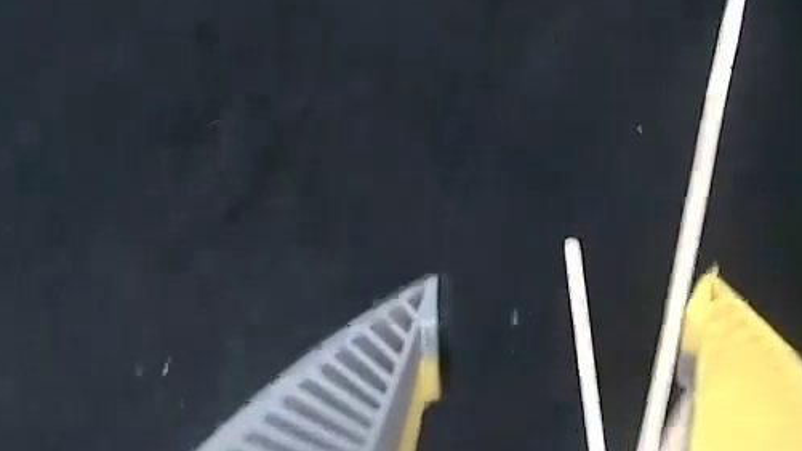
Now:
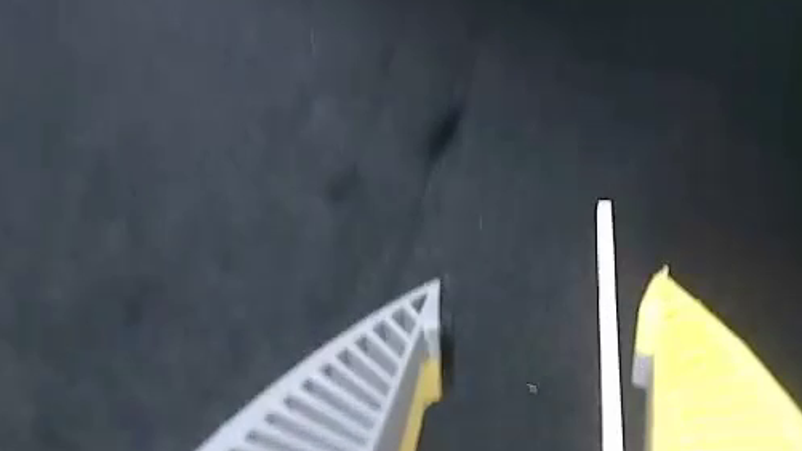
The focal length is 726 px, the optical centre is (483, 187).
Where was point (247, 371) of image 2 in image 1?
[395, 41]
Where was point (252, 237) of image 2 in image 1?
out of view
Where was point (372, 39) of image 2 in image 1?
out of view
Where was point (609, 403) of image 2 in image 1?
[698, 166]
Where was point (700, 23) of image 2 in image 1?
out of view
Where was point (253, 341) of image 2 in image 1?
[407, 17]
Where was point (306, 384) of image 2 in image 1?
on the gripper
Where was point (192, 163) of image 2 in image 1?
out of view
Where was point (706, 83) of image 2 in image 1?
out of view
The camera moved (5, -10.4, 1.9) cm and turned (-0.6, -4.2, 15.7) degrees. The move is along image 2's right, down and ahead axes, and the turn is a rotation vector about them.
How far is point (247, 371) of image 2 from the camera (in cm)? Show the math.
In image 1: (395, 41)
Lens distortion: small
With the camera's turn undone = (395, 41) rotated by (0.6, 4.2, -15.7) degrees = (411, 56)
Shift in y = 56 - 371 = -315 px
Pixels from centre = 56 - 187 = -131 px
Depth = (focal length · move down - pixels from centre · move ahead) / shift = (726 · (-10.4) - (-131) · 1.9) / (-315) = (-7550.4 - (-248.9)) / (-315) = -7301.5 / (-315) = 23.2 cm
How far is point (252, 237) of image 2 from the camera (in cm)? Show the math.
In image 1: out of view, so can't triangulate
Depth ≈ 23.8 cm
